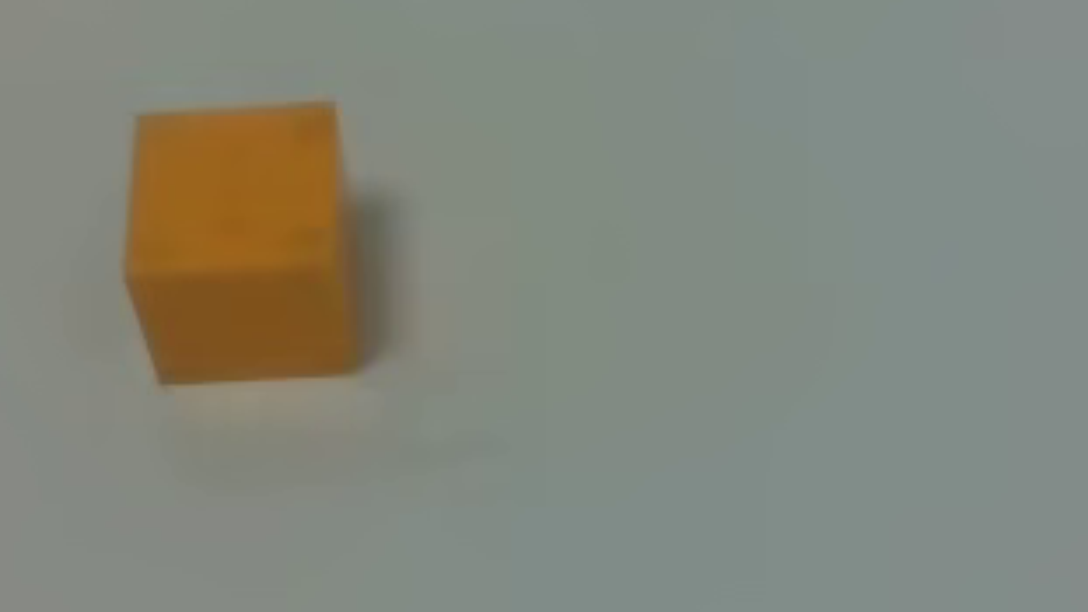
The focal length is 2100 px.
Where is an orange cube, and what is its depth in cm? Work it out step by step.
Pixel: (239, 239)
Edge pixels: (229, 108), (249, 380)
Size in the image = sqrt((249 - 229)**2 + (380 - 108)**2) = 273 px
Physical size ~ 5.2 cm
Depth = focal length * physical size / size in the image = 2100 * 5.2 / 273 = 40.0 cm
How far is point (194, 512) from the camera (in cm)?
39.0
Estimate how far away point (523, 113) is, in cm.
44.9
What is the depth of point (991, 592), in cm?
37.5
